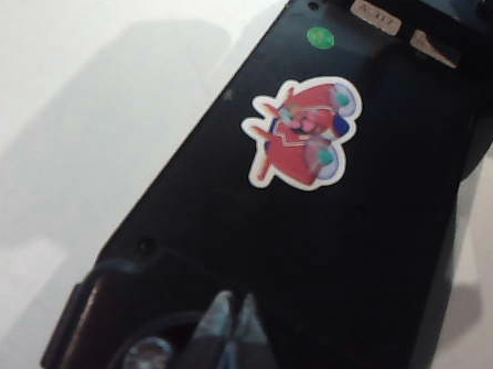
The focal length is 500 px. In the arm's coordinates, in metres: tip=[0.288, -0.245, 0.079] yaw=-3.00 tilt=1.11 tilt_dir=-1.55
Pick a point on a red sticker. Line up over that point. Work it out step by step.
Red sticker: pixel (302, 132)
Going straight down, the gripper lands at: (198, 360)
Error right in the image ~ 0.021 m
Error up in the image ~ 0.060 m
Image right, in the arm's axes = (cos(yaw), sin(yaw)) = (cos(-3.00), sin(-3.00)) = (-0.990, -0.141)
Image up, in the arm's axes = (-sin(yaw), cos(yaw)) = (0.141, -0.990)
Move = error right * image right + error up * image up = 0.021 * (-0.990, -0.141) + 0.060 * (0.141, -0.990) = (-0.012, -0.062) m
Target = tip + move = (0.288, -0.245) + (-0.012, -0.062) = (0.276, -0.307) m
Length of the move = sqrt((-0.012)**2 + (-0.062)**2) = 0.063 m
Lined up before the move (within 0.02 m)? 0.063 >= 0.02, so no
